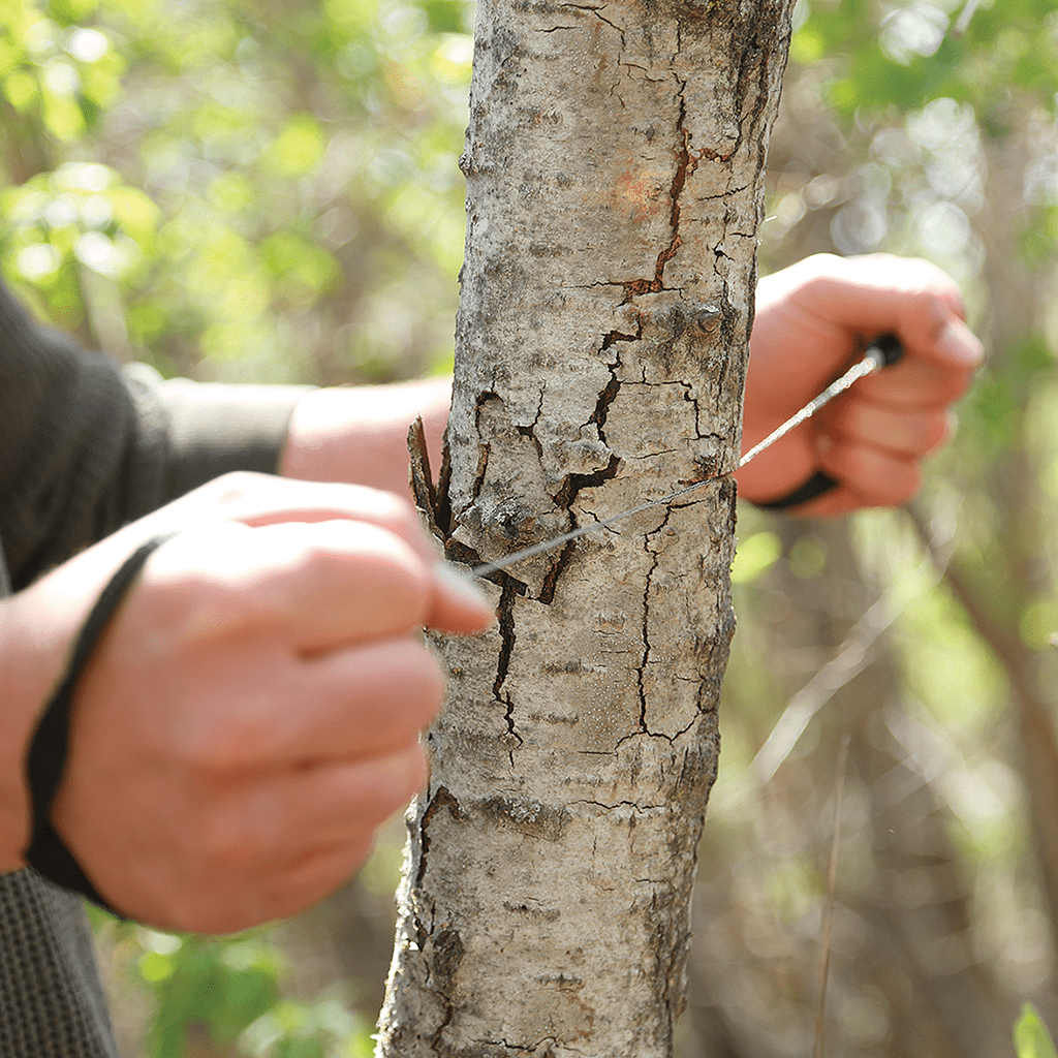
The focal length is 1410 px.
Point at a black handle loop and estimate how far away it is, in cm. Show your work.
Position in the image: (56, 739)
Endpoints: (40, 872), (151, 538)
Apparent size = √((151 - 40)² + (872 - 538)²) = 352 px
Actual size ≈ 7.8 cm
Depth = focal length × actual size / apparent size = 1410 × 7.8 / 352 = 31.2 cm
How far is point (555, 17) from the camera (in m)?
0.392
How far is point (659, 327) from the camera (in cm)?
40.7
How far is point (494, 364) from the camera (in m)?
0.416
